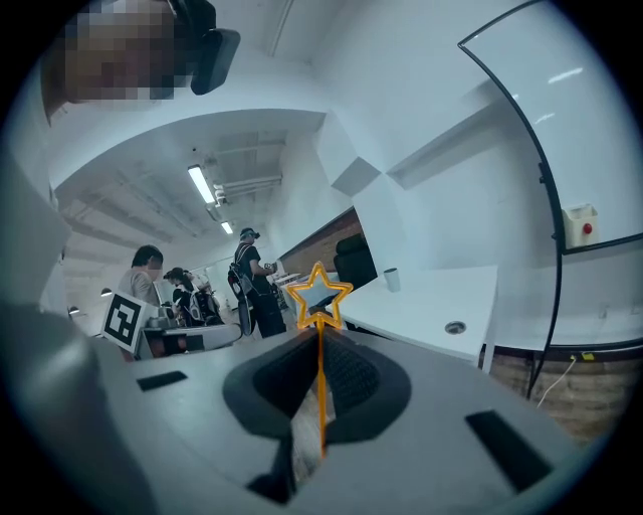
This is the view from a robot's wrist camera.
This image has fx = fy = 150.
(1) Is the small cup seen at (392,280) nearer the camera than the surface at (432,333), or is it the reverse?
[A] the small cup seen at (392,280)
[B] the surface at (432,333)
Solution: [B] the surface at (432,333)
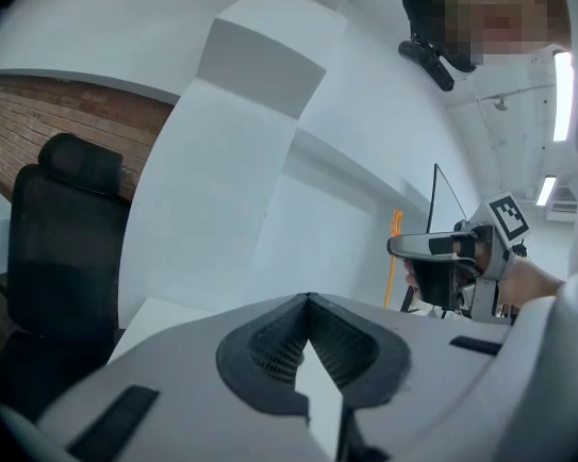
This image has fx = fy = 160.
(2) Is the surface at (349,135) nearer the camera than the surface at (210,105), or is it the reverse?
[A] the surface at (210,105)
[B] the surface at (349,135)
Solution: [A] the surface at (210,105)
